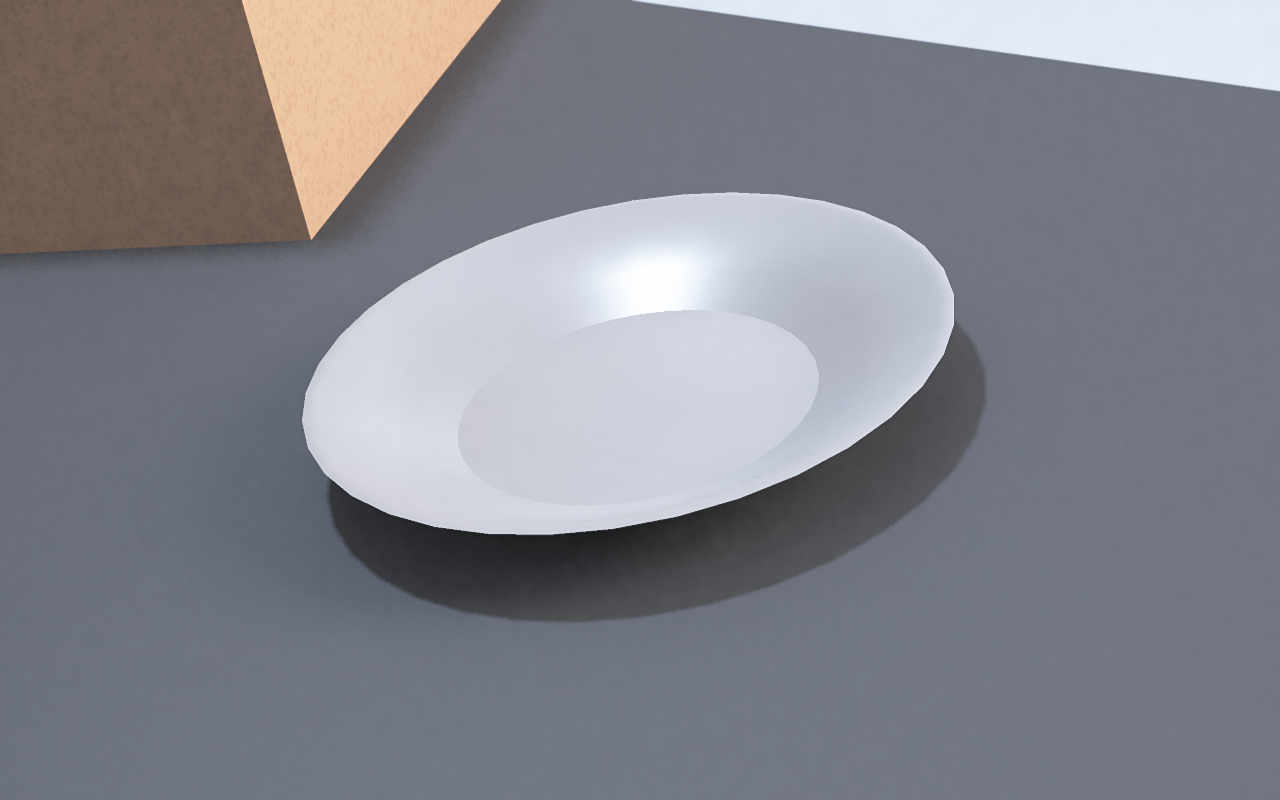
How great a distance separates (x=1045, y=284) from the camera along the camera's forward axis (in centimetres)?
62.2

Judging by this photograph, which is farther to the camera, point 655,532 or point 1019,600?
point 655,532

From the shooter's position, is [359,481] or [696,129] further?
[696,129]

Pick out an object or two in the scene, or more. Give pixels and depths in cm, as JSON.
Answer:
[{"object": "plate", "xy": [628, 363], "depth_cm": 61.9}]

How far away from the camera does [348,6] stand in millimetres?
764

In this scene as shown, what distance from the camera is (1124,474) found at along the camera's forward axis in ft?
1.765

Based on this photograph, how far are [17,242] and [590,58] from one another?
210 millimetres

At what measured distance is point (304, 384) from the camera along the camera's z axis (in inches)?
25.66

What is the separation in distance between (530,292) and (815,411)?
108 millimetres

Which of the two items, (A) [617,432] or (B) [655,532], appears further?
(A) [617,432]

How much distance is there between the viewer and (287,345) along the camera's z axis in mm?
674

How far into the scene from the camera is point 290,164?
722mm

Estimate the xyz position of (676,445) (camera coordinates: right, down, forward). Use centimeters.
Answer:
(0.9, 1.1, 57.8)

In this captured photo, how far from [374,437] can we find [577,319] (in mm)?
80

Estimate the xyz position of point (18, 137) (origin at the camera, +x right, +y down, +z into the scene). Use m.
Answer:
(-0.201, -0.085, 0.744)

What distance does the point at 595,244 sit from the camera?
65.7 centimetres

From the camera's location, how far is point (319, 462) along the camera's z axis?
0.569 meters

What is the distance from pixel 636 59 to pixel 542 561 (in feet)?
1.010
